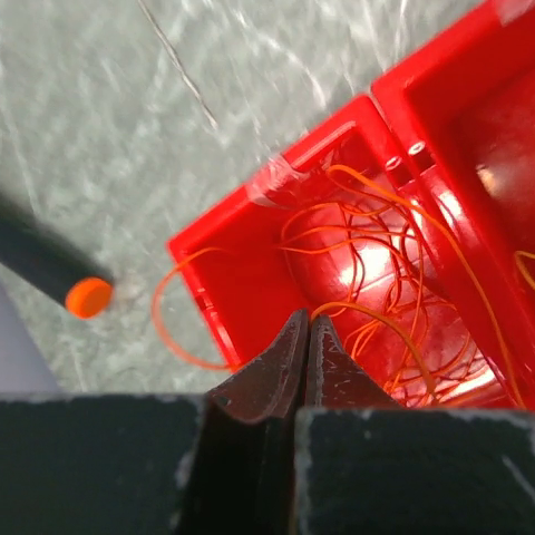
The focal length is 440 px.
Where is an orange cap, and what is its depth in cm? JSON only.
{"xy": [89, 295], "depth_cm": 32.3}
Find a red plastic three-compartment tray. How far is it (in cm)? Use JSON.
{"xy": [465, 128], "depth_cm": 21.9}
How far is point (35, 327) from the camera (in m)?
0.40
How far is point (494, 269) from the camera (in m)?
0.15
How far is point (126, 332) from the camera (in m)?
0.35
